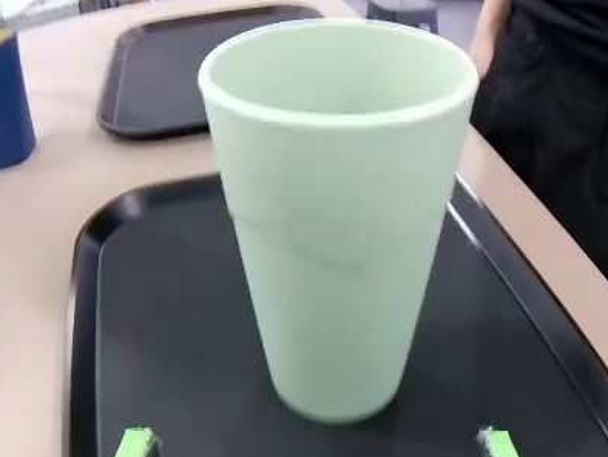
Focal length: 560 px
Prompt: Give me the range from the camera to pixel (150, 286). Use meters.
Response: Approximately 0.329 meters.

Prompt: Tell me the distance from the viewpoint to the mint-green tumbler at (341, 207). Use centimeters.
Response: Approximately 15.8 centimeters.

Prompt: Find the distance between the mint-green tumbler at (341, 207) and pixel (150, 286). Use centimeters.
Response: Approximately 20.4 centimeters.

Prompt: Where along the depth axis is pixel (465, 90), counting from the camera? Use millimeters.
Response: Approximately 155 millimeters.

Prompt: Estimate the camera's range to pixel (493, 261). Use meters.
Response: Approximately 0.333 meters.

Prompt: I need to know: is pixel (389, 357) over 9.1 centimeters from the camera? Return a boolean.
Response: True

